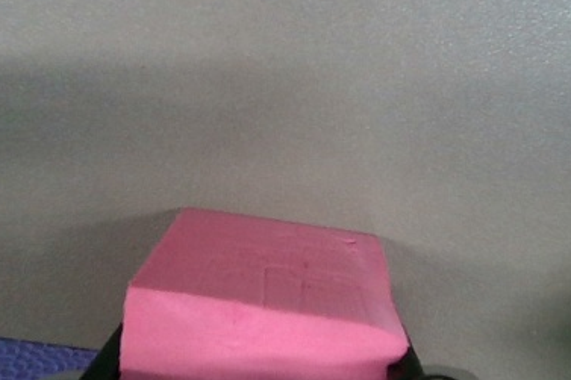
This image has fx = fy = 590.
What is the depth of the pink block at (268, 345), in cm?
12.5
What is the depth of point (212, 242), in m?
0.151
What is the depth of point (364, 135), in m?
0.175
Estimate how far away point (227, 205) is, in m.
0.177
